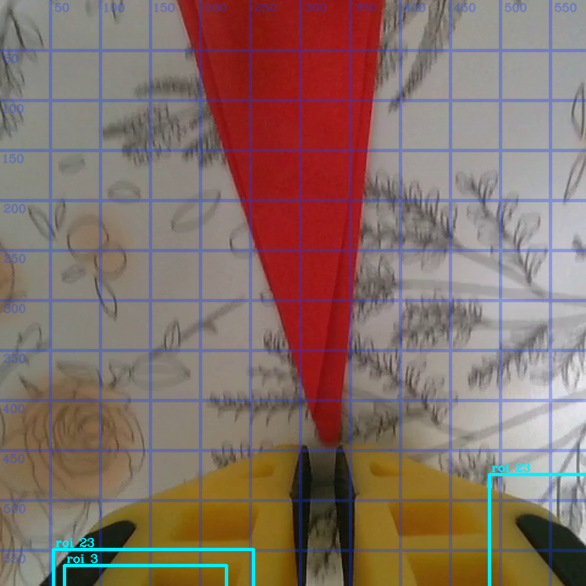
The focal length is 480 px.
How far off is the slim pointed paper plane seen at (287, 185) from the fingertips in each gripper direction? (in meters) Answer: Left by 0.007 m / up by 0.051 m / forward by 0.020 m
